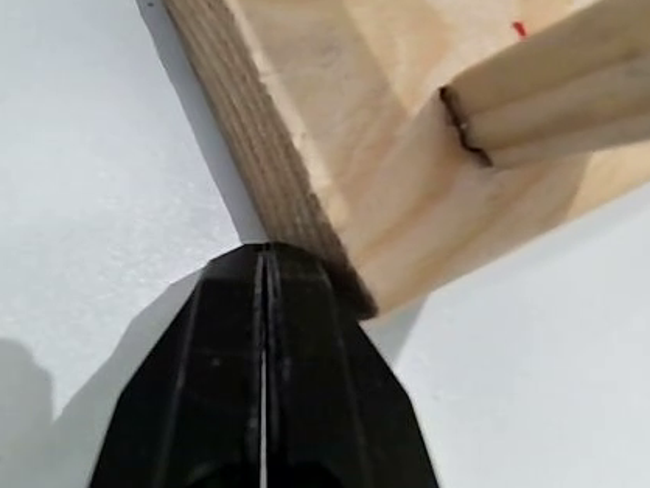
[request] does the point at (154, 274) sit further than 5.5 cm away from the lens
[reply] yes
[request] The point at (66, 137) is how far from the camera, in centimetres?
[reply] 9.5 cm
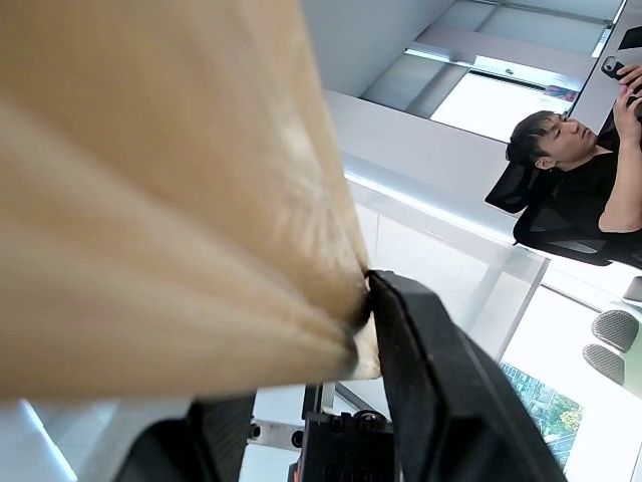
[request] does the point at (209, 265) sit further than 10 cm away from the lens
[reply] no
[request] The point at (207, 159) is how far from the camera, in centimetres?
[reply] 4.9 cm
